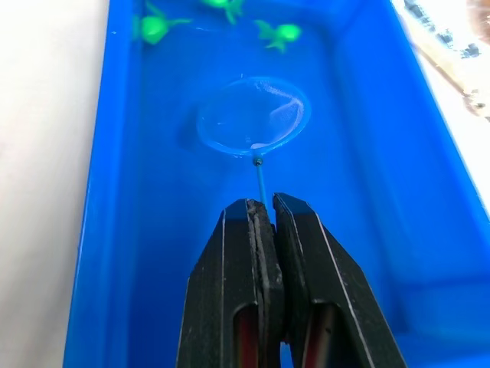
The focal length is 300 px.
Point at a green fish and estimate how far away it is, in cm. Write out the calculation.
Pixel: (286, 32)
Edges: (259, 35), (297, 39)
Apparent size = sqrt((297 - 259)^2 + (39 - 35)^2) = 38 px
True size: about 3.1 cm
Depth = focal length * true size / apparent size = 300 * 3.1 / 38 = 24.5 cm
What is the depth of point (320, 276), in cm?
6.0
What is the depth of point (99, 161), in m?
0.110
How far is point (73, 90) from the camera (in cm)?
19.1
